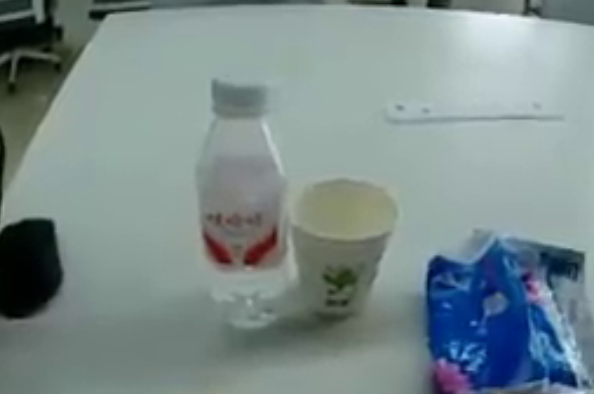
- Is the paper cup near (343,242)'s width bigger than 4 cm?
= Yes.
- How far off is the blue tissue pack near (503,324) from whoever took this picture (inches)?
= 12.3
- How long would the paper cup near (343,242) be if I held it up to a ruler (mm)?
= 96
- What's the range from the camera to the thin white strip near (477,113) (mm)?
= 677
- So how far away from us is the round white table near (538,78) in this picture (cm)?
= 84.6
